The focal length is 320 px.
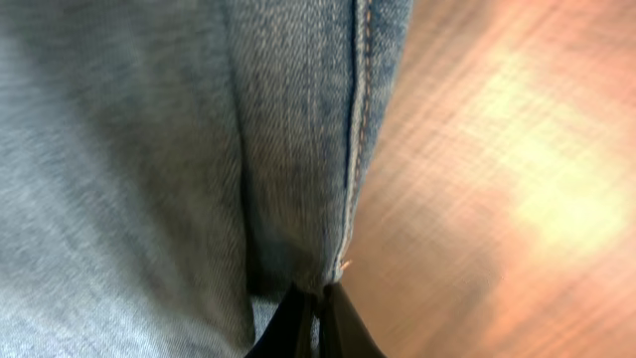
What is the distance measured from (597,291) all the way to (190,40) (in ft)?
0.494

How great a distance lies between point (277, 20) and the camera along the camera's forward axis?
2.70 inches

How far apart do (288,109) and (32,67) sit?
5.6 centimetres

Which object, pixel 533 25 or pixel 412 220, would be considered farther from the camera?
pixel 412 220

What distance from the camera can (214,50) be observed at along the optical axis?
7.2 centimetres

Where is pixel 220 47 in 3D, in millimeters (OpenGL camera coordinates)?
(-22, 30, -72)

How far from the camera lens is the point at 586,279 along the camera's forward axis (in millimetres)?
109

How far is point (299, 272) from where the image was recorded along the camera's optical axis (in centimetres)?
9.3

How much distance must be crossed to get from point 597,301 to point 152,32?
163 millimetres

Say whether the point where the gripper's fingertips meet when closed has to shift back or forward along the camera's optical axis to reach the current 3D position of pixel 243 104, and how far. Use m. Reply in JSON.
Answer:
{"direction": "back", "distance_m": 0.019}

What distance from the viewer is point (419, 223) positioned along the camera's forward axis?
0.094 m

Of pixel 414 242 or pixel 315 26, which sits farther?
pixel 414 242

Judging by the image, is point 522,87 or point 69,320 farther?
point 69,320

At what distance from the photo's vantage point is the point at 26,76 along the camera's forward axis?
2.74 inches

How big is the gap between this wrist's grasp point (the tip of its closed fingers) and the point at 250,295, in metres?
0.021

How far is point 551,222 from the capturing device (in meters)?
0.096

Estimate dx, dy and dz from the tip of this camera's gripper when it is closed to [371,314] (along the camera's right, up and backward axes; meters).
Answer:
(0.019, -0.014, -0.019)

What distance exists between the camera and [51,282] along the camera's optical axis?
0.096 meters

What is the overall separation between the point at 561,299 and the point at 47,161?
0.164 m

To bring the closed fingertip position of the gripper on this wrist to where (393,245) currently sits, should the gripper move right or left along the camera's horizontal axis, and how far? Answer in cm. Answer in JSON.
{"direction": "right", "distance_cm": 2.3}

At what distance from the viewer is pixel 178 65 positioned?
7.2cm

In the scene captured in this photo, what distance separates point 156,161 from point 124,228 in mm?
24

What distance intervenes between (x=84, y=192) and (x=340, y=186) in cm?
6.6

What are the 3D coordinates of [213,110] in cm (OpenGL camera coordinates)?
(-2.5, 1.6, -7.6)

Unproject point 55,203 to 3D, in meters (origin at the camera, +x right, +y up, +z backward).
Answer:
(-0.069, -0.006, -0.083)
